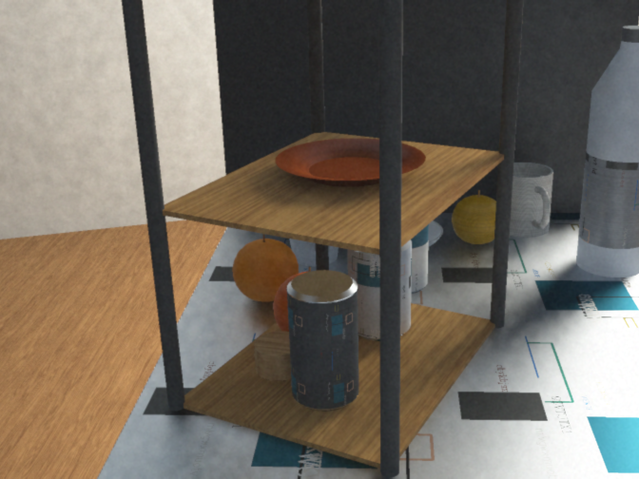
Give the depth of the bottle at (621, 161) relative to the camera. 100.0 cm
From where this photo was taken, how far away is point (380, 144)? 59.7 cm
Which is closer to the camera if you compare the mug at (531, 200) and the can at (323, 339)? the can
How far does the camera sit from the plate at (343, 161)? 84.5 cm
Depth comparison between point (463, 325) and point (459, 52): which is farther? point (459, 52)
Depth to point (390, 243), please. 62.1 cm
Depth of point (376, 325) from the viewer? 89.8 cm
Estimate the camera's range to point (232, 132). 128.6 cm
